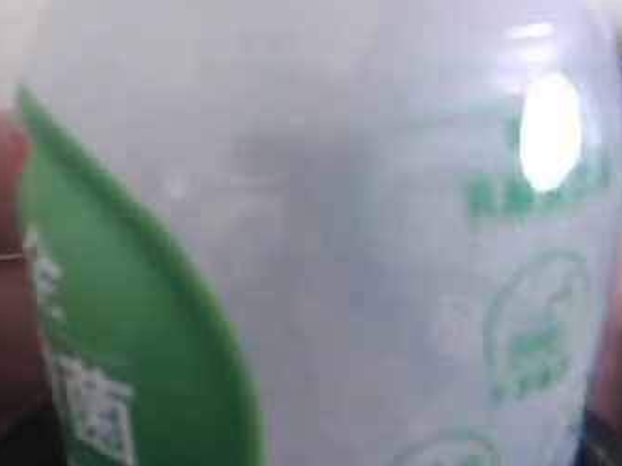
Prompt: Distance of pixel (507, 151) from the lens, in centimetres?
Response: 7.4cm from the camera.

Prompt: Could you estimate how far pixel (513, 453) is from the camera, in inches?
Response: It's roughly 3.3in from the lens.

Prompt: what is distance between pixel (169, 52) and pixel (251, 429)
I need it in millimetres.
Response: Close to 32mm.

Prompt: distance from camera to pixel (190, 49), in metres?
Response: I'd estimate 0.074m.

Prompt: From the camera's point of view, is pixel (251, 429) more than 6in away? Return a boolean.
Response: false

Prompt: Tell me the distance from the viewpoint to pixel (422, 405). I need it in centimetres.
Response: 7.8cm, roughly.

